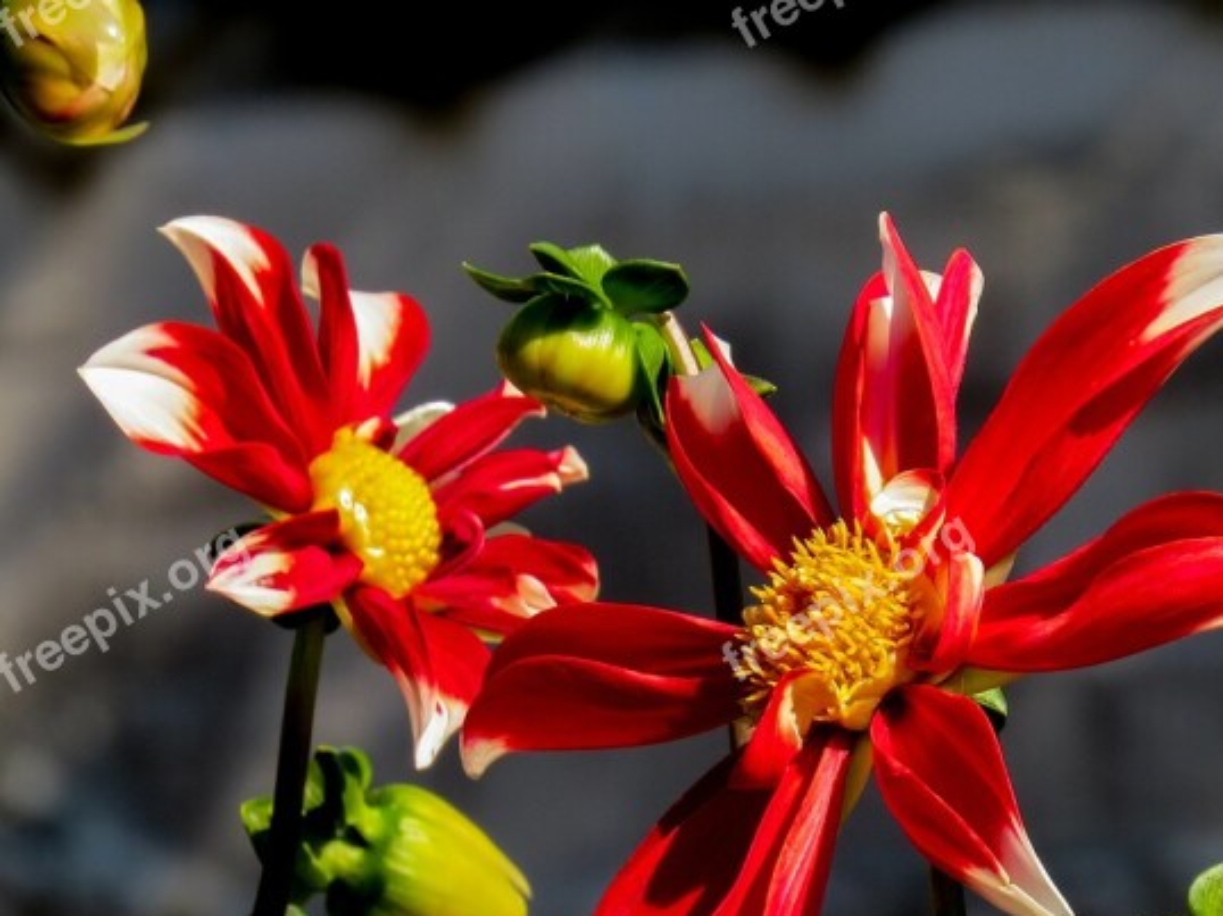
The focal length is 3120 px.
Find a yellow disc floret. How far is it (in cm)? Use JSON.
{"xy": [830, 626], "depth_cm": 33.7}
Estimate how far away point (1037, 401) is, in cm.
33.6
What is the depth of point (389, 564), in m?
0.40
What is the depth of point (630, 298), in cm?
35.1
